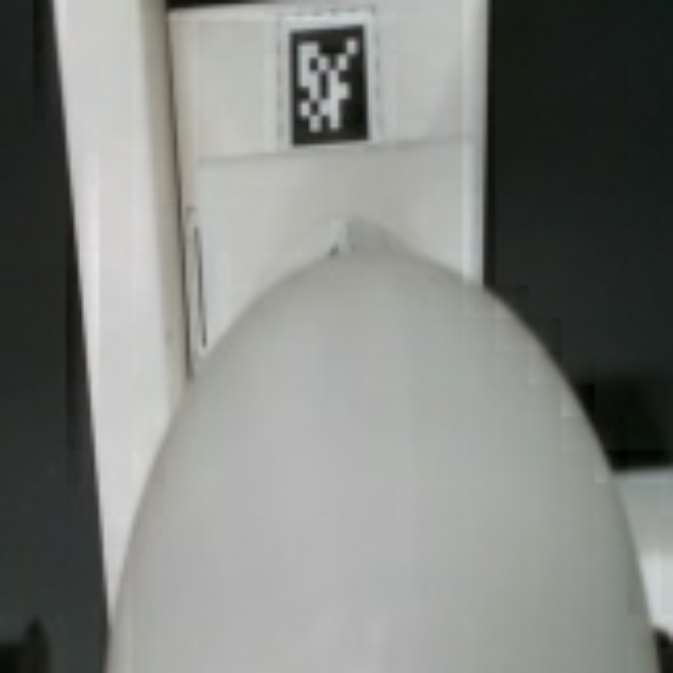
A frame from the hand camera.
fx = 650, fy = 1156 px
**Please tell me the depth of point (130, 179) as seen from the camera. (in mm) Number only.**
158

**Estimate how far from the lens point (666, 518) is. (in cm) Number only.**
19.1

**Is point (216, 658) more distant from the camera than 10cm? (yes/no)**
No.

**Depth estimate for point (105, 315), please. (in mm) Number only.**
164

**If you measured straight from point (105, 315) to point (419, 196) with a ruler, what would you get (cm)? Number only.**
8.4

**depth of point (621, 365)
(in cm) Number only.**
20.3

